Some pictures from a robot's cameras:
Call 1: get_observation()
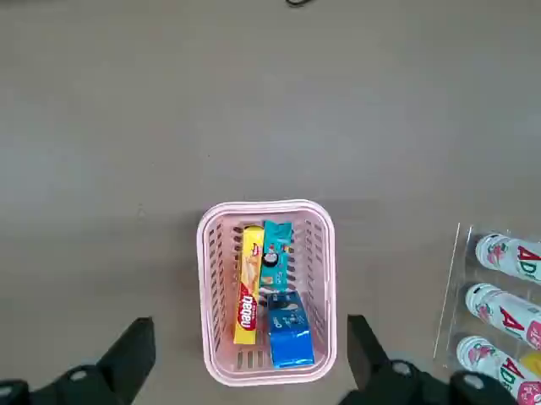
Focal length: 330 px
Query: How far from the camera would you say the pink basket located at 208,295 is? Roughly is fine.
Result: 49 centimeters.
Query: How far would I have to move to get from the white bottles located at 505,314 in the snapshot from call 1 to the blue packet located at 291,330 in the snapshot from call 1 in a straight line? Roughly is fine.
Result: 37 centimeters.
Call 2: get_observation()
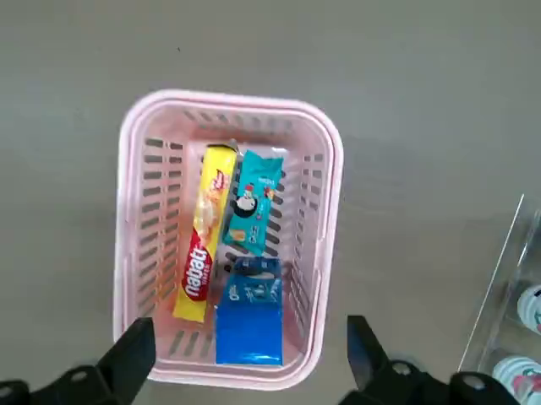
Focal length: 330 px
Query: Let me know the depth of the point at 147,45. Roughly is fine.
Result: 42 centimeters.
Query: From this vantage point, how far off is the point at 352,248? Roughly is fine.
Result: 45 centimeters.
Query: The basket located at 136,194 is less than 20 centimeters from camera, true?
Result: No.
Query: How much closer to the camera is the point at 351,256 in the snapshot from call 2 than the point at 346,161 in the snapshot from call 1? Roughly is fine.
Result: 17 centimeters.
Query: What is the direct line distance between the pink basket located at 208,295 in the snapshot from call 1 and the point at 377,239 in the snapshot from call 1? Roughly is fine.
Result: 34 centimeters.
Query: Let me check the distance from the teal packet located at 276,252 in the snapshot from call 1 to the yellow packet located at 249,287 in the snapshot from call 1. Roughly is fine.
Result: 9 centimeters.
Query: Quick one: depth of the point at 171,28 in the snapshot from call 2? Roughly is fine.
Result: 42 centimeters.
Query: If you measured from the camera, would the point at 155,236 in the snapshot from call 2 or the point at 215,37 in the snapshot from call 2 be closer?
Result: The point at 155,236 in the snapshot from call 2.
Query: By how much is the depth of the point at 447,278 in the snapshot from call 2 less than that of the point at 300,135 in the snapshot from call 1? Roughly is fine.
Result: 15 centimeters.
